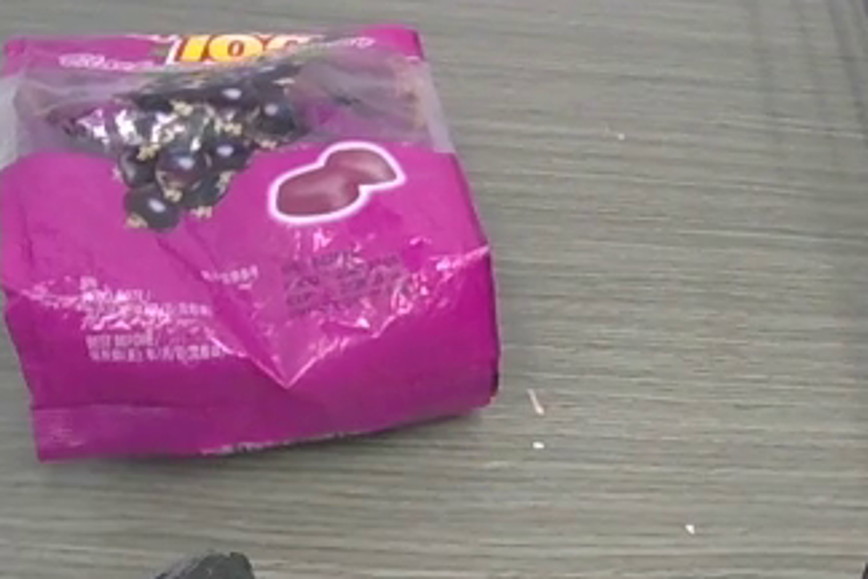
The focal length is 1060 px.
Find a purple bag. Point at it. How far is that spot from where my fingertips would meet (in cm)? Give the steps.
Where the fingertips would meet: pixel (554, 577), depth: about 14.9 cm
Purple bag: pixel (245, 261), depth: about 28.3 cm
Ahead = object depth - fingertip depth = 28.3 - 14.9 = 13.4 cm
Right of the fingertips: about -8.6 cm
Down from the fingertips: about -6.8 cm
Distance = sqrt(ahead^2 + right^2 + down^2) = sqrt(13.4^2 + (-8.6)^2 + (-6.8)^2) = 17.3 cm
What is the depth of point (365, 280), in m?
0.281
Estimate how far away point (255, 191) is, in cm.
28.8
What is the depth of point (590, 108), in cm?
44.2
